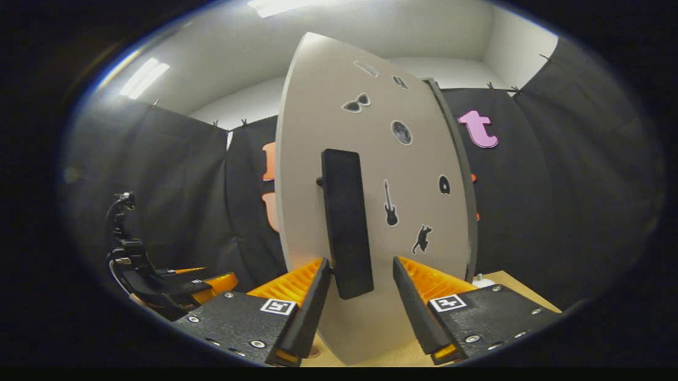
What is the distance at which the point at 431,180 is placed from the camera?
9.62 inches

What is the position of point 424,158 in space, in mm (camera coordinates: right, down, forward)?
(116, -49, 246)

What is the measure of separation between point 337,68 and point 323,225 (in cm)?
20.9

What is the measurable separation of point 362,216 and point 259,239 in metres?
1.111

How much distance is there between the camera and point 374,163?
0.198m

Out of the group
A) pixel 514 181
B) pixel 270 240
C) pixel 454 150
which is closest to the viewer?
pixel 454 150

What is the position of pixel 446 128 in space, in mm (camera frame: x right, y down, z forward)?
(197, -130, 307)

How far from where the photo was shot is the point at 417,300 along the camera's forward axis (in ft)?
0.252

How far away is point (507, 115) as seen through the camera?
74.7 centimetres

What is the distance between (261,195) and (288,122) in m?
1.074

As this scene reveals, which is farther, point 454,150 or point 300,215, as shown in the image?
point 454,150

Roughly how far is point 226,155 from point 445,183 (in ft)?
4.771

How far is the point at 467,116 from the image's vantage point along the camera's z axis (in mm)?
843

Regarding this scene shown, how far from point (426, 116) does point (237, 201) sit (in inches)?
48.04

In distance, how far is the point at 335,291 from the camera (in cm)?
14.9

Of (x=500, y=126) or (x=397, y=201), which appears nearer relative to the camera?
(x=397, y=201)

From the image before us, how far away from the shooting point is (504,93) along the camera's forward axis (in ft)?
2.565

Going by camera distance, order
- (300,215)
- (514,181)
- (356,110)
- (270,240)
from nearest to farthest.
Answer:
(300,215)
(356,110)
(514,181)
(270,240)

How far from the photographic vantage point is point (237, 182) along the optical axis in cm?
119.2

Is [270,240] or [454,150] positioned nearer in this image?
[454,150]

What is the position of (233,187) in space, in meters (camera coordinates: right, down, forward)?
(-0.715, -0.020, 1.190)

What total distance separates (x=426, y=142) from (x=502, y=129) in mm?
960

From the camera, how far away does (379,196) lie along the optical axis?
0.193 metres
